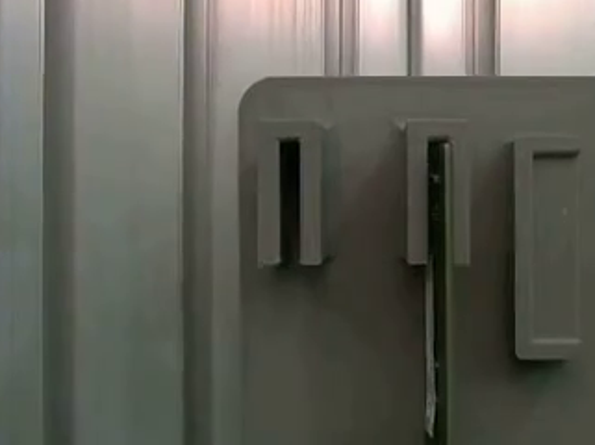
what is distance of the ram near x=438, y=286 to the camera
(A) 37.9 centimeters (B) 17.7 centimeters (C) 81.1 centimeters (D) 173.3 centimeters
B
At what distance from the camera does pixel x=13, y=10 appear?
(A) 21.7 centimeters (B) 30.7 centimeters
A
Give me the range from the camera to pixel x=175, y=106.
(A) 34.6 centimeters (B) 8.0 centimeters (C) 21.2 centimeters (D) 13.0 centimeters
C
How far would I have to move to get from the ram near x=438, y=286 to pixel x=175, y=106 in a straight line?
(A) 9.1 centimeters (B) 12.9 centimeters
A
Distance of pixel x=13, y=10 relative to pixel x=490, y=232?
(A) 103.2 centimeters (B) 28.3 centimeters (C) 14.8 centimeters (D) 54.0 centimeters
C
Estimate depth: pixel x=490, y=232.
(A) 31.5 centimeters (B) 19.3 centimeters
B
